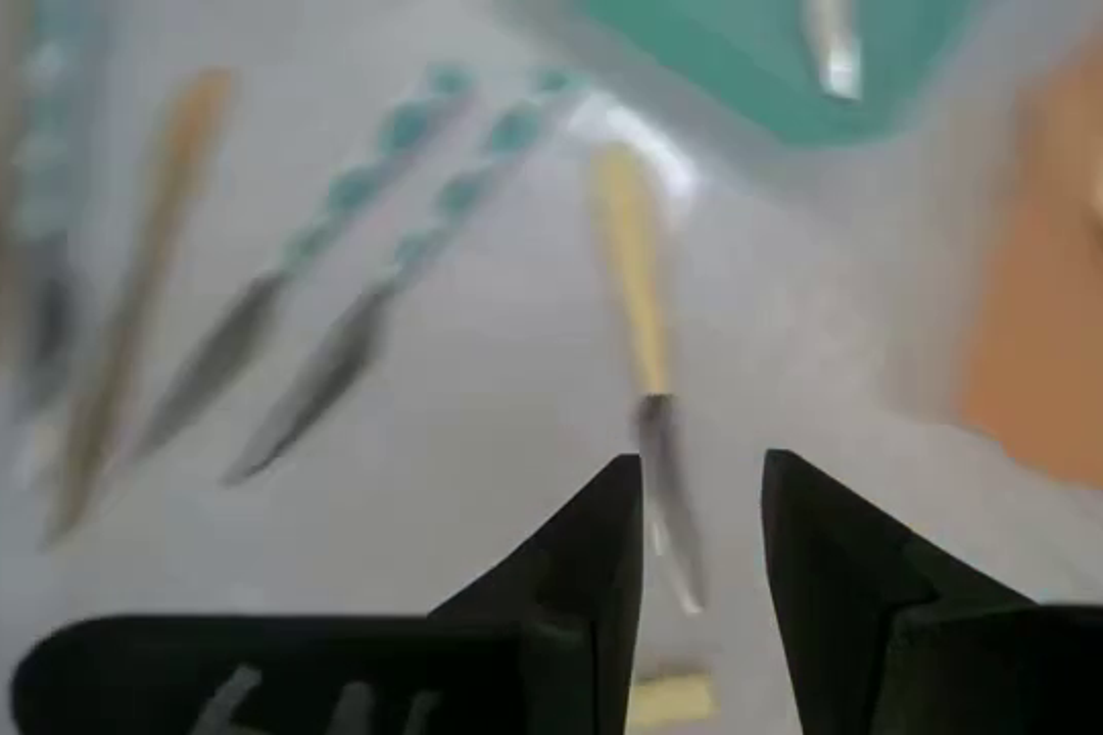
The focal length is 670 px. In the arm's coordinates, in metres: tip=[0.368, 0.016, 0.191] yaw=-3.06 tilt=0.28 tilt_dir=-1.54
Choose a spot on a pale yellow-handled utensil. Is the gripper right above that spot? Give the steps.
Pale yellow-handled utensil: at (195, 121)
Where the gripper would land: (648, 374)
Offset right in the picture ≈ -0.197 m
Offset up in the picture ≈ 0.111 m
Picture right, in the arm's axes = (cos(yaw), sin(yaw)) = (cos(-3.06), sin(-3.06)) = (-0.997, -0.082)
Picture up, in the arm's axes = (-sin(yaw), cos(yaw)) = (0.082, -0.997)
Move = offset right * picture right + offset up * picture up = -0.197 * (-0.997, -0.082) + 0.111 * (0.082, -0.997) = (0.206, -0.095) m
Goal = tip + move = (0.368, 0.016) + (0.206, -0.095) = (0.574, -0.079) m
Distance to move = sqrt(0.206^2 + (-0.095)^2) = 0.227 m
Lined up (within 0.02 m)? 0.227 >= 0.02, so no
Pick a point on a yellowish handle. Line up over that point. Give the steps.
Yellowish handle: at (626, 197)
Where the gripper would land: (648, 374)
Offset right in the picture ≈ -0.010 m
Offset up in the picture ≈ 0.081 m
Picture right, in the arm's axes = (cos(yaw), sin(yaw)) = (cos(-3.06), sin(-3.06)) = (-0.997, -0.082)
Picture up, in the arm's axes = (-sin(yaw), cos(yaw)) = (0.082, -0.997)
Move = offset right * picture right + offset up * picture up = -0.010 * (-0.997, -0.082) + 0.081 * (0.082, -0.997) = (0.017, -0.080) m
Goal = tip + move = (0.368, 0.016) + (0.017, -0.080) = (0.385, -0.064) m
Distance to move = sqrt(0.017^2 + (-0.080)^2) = 0.082 m
Lined up already (within 0.02 m)? 0.082 >= 0.02, so no
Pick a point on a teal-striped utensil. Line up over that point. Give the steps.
Teal-striped utensil: at (344, 354)
Where the gripper would land: (648, 374)
Offset right in the picture ≈ -0.139 m
Offset up in the picture ≈ 0.010 m
Picture right, in the arm's axes = (cos(yaw), sin(yaw)) = (cos(-3.06), sin(-3.06)) = (-0.997, -0.082)
Picture up, in the arm's axes = (-sin(yaw), cos(yaw)) = (0.082, -0.997)
Move = offset right * picture right + offset up * picture up = -0.139 * (-0.997, -0.082) + 0.010 * (0.082, -0.997) = (0.139, 0.001) m
Goal = tip + move = (0.368, 0.016) + (0.139, 0.001) = (0.507, 0.017) m
Distance to move = sqrt(0.139^2 + 0.001^2) = 0.139 m
Lined up already (within 0.02 m)? 0.139 >= 0.02, so no
